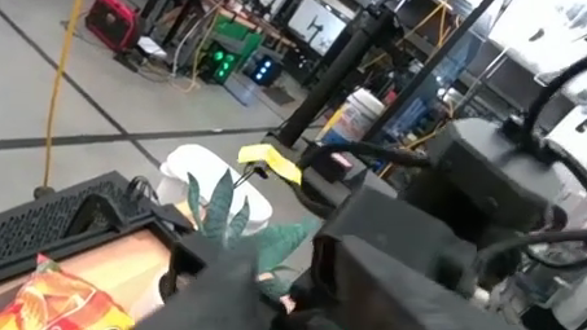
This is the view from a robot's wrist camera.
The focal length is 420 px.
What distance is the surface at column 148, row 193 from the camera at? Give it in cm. ~125.2 centimetres
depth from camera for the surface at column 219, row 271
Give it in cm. ~8.2 centimetres
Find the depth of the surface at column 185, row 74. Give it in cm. ~471.5 centimetres
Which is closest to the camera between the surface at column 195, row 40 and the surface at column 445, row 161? The surface at column 445, row 161
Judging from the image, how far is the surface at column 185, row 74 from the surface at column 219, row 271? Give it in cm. ~489.9 centimetres
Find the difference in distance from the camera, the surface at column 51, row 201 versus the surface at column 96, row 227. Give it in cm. ~38.0 centimetres
